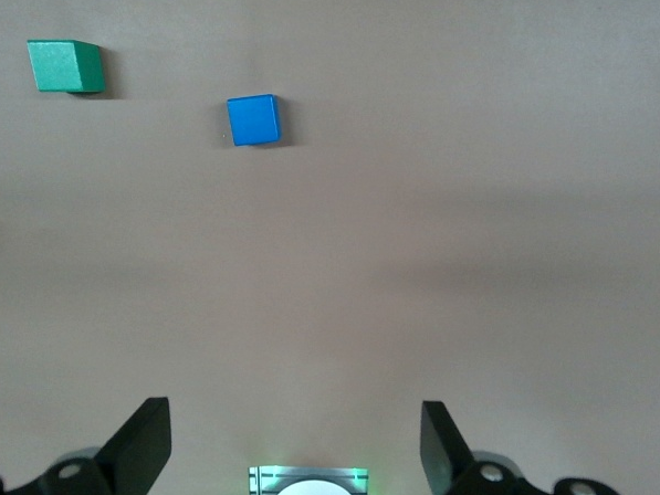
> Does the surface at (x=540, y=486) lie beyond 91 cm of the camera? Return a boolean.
false
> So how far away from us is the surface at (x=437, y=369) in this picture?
approximately 61.9 cm
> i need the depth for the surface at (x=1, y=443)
approximately 65.4 cm
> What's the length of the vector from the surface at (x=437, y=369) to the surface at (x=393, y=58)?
approximately 42.3 cm
